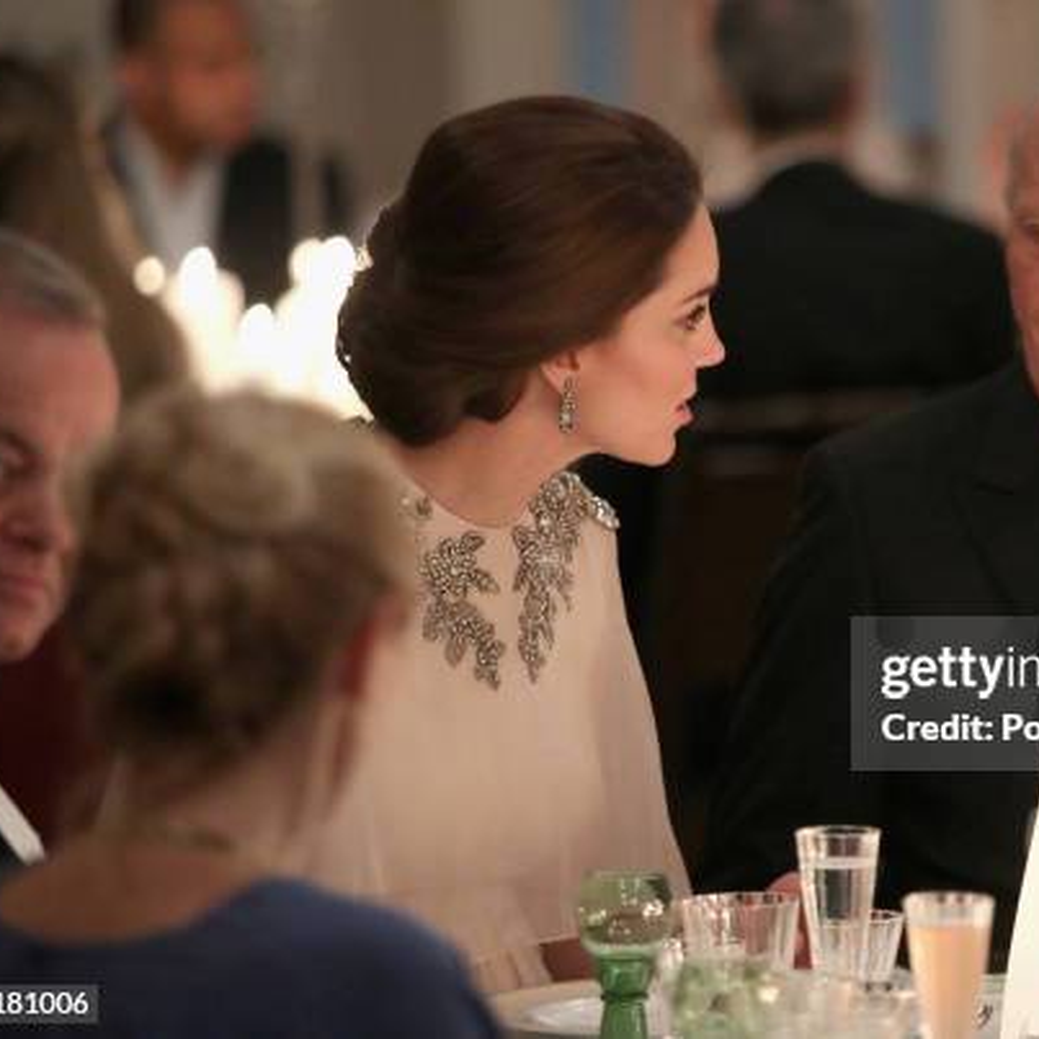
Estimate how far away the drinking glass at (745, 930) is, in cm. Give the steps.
Endpoints: (679, 917), (798, 934)
Physical span ≈ 11.0 cm
Span in pixels = √((798 - 679)² + (934 - 917)²) = 120 px
Focal length ≈ 4470 px
Distance = focal length · physical span / span in pixels = 4470 · 11.0 / 120 = 409.8 cm
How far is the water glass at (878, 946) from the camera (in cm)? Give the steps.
Endpoints: (888, 910), (875, 983)
Physical span ≈ 7.0 cm
Span in pixels = √((888 - 875)² + (983 - 910)²) = 74 px
Distance = focal length · physical span / span in pixels = 4470 · 7.0 / 74 = 422.8 cm
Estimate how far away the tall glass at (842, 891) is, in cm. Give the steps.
Endpoints: (839, 824), (839, 975)
Physical span ≈ 14.2 cm
Span in pixels = 975 - 824 = 151 px
Distance = focal length · physical span / span in pixels = 4470 · 14.2 / 151 = 420.4 cm
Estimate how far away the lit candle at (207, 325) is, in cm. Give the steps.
Endpoints: (184, 258), (232, 382)
Physical span ≈ 28.7 cm
Span in pixels = √((232 - 184)² + (382 - 258)²) = 133 px
Distance = focal length · physical span / span in pixels = 4470 · 28.7 / 133 = 964.6 cm
